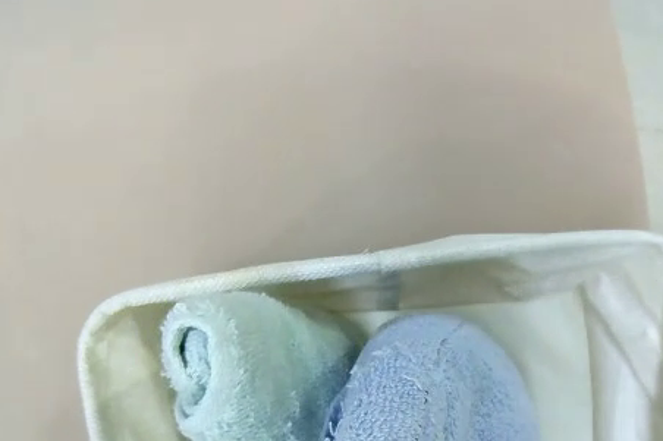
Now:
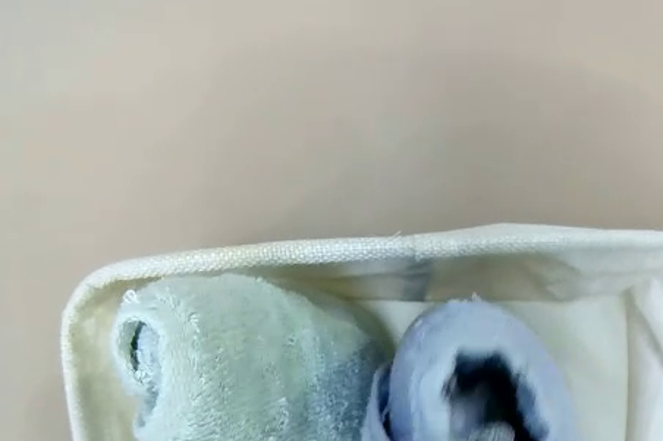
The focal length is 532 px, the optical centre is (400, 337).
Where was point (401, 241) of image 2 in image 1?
[368, 257]
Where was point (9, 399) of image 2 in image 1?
[19, 425]
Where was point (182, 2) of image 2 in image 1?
[158, 45]
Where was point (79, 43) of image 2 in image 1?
[64, 88]
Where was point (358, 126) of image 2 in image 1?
[327, 154]
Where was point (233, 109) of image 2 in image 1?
[213, 144]
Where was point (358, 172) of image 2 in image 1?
[330, 195]
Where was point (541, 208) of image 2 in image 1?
[499, 217]
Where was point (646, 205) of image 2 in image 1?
[597, 206]
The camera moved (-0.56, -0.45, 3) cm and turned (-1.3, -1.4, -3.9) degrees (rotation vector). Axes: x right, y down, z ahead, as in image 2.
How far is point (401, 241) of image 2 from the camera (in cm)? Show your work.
Match in image 1: (368, 257)
Lens distortion: small
Corrected for the turn = (368, 257) rotated by (1.3, 1.4, 3.9) degrees = (387, 243)
Disparity in x = 387 - 401 = -14 px
Pixels from centre = 387 - 400 = -13 px
Depth = (focal length * move right - pixels from centre * move ahead) / disparity = (532 * (-0.56) - (-13) * 3) / (-14) = (-297.92 - (-39)) / (-14) = -258.92 / (-14) = 18.5 cm
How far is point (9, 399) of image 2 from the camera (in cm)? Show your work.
Match in image 1: (19, 425)
Lens distortion: too large to triangulate
Depth ≈ 31.8 cm
